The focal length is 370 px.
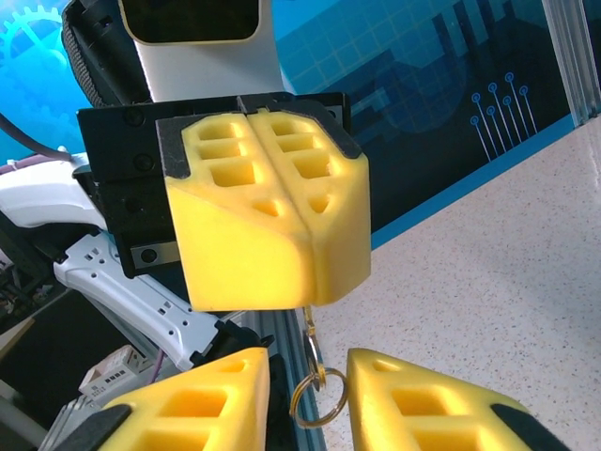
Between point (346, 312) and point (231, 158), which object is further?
point (346, 312)

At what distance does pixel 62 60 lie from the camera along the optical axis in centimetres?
59.9

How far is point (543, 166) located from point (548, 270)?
0.878ft

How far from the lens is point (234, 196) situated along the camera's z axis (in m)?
0.08

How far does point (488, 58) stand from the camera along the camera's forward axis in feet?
2.28

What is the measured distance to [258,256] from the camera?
7.4cm

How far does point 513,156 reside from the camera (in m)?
0.74

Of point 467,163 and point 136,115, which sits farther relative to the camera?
point 467,163

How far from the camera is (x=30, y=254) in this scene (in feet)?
1.28

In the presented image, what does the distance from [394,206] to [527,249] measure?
305 millimetres

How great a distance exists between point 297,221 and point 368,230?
0.03 meters

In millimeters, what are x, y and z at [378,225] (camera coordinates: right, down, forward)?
(164, -7, 787)

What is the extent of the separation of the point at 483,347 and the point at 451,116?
0.48 metres

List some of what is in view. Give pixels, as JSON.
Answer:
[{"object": "key", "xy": [309, 324]}, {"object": "gold ring", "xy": [317, 396]}]

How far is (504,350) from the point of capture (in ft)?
1.32

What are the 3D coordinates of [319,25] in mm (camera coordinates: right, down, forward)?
(31, -355, 637)

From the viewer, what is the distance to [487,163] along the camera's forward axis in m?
0.77

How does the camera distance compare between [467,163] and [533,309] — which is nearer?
[533,309]
